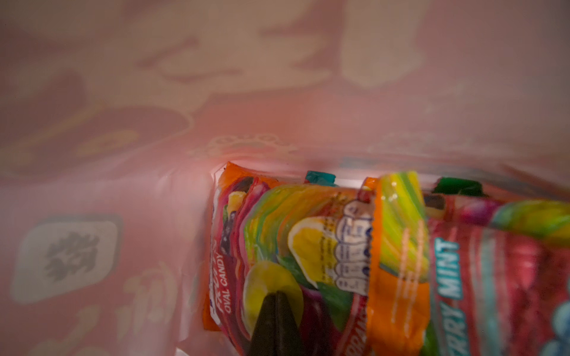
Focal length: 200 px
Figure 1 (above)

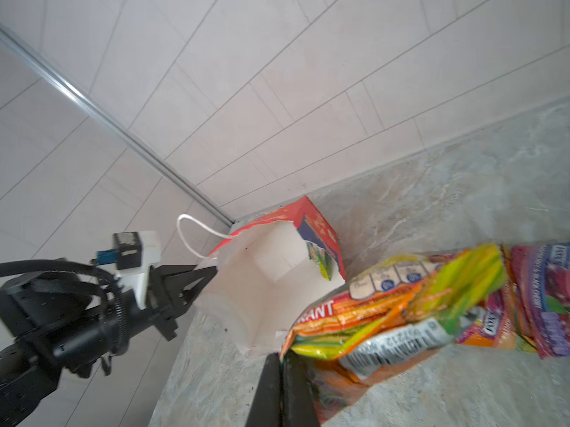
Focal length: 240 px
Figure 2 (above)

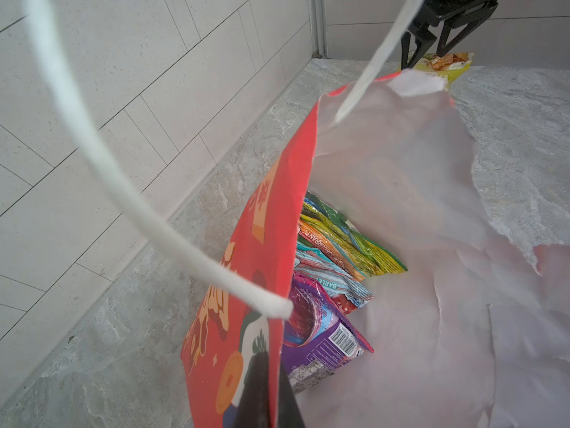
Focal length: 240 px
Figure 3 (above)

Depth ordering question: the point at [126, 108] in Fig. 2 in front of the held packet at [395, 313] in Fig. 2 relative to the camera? no
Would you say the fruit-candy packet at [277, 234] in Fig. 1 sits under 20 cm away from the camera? yes
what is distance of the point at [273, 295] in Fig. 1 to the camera ~9.0 cm
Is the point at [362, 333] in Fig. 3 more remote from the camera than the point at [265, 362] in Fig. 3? yes
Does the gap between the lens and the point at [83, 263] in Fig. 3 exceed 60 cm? no
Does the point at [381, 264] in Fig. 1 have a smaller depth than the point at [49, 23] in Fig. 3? yes
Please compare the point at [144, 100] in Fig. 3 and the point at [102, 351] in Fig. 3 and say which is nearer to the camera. the point at [102, 351] in Fig. 3
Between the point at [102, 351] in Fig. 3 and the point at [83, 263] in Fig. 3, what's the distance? ~15.2 cm
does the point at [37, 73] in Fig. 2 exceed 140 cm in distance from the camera no
